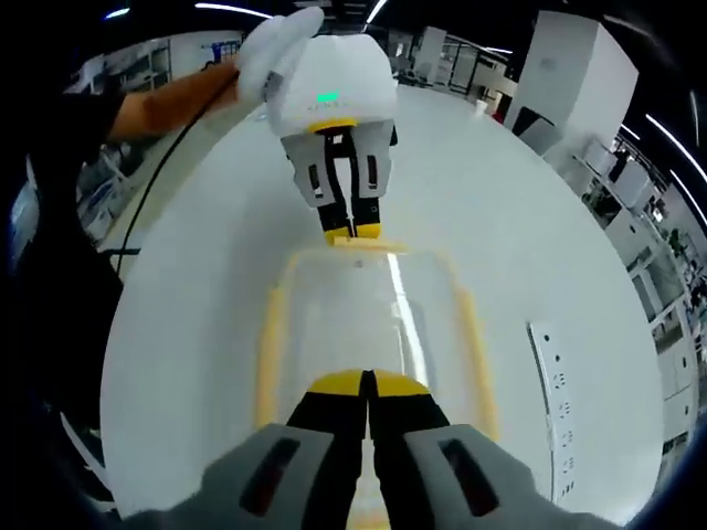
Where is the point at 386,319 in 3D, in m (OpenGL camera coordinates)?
(0.020, -0.052, -0.236)

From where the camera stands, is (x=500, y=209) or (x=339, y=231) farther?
(x=500, y=209)

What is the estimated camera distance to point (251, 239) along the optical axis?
27.8 cm

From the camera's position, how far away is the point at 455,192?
1.302 ft

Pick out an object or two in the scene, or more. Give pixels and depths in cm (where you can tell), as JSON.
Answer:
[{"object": "strip", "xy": [558, 403]}, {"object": "box", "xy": [365, 320], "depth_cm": 23.3}, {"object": "black cable", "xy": [138, 211]}]

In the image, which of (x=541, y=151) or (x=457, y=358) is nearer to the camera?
(x=457, y=358)

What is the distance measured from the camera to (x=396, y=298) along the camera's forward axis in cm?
25.2

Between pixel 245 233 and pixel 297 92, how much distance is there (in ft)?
0.790

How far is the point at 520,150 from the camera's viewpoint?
70.9 cm

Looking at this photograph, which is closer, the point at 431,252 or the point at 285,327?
the point at 285,327

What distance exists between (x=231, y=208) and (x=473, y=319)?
37.1 cm

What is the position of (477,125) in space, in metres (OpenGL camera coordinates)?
(0.484, 0.625, -0.790)

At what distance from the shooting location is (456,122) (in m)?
0.744

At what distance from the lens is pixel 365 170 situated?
16.6cm

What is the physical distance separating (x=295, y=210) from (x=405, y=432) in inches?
12.30

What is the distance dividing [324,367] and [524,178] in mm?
685

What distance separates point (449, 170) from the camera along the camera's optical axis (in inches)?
17.61

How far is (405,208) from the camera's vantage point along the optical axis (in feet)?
1.139
